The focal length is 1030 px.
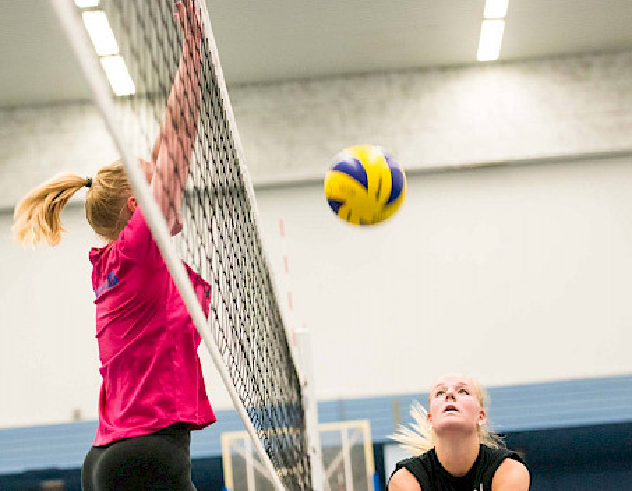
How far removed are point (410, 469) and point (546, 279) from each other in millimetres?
10023

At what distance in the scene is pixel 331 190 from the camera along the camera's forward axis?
549cm

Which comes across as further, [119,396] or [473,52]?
[473,52]

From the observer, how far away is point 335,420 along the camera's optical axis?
11.7 meters

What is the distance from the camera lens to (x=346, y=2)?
1168cm

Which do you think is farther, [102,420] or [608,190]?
[608,190]

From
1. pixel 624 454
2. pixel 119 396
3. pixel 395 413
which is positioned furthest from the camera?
pixel 624 454

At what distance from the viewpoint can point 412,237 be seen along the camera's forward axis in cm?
1328

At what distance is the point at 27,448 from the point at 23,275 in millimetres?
2576

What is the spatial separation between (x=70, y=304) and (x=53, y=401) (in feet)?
4.05

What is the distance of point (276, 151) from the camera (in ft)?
43.7

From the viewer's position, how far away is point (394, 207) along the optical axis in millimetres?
5428

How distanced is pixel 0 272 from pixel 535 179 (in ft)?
23.0

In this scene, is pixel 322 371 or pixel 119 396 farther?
pixel 322 371

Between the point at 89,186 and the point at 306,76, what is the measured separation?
35.9 feet

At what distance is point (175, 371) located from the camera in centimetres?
250

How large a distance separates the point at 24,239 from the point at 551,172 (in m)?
11.4

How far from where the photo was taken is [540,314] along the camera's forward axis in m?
13.1

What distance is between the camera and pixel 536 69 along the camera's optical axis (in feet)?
44.4

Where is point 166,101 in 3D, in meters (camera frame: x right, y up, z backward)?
(-0.37, 0.35, -2.52)

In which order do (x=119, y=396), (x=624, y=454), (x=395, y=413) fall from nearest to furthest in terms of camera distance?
(x=119, y=396) → (x=395, y=413) → (x=624, y=454)

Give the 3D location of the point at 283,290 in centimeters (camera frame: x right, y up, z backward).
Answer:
(-41, -57, -1307)

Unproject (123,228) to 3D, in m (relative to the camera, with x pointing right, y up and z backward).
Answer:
(-0.51, 0.05, -2.71)
